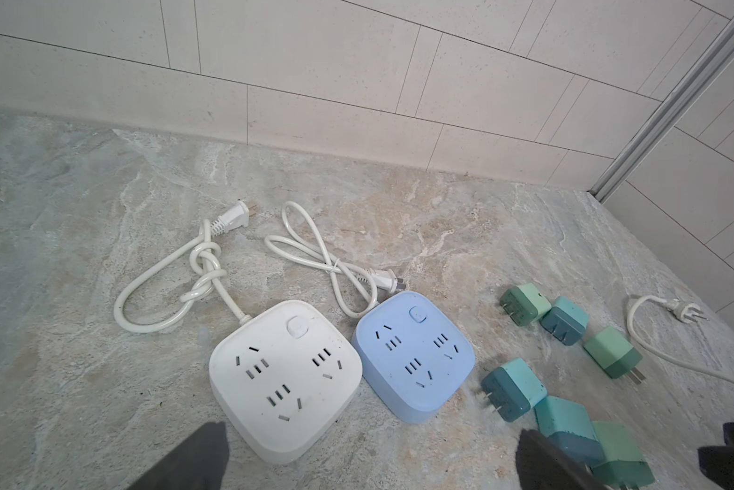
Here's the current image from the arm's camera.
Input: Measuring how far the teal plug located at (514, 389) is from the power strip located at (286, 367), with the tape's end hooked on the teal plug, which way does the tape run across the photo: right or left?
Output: Left
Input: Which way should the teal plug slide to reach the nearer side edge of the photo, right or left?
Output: Right
